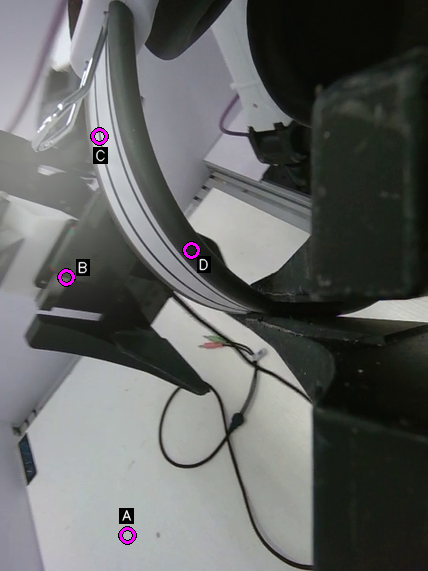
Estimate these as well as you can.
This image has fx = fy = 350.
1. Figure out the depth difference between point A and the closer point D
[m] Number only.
0.408
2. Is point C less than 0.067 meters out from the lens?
Nope
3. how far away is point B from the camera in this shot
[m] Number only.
0.216
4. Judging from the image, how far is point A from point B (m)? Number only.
0.473
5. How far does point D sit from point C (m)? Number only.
0.042
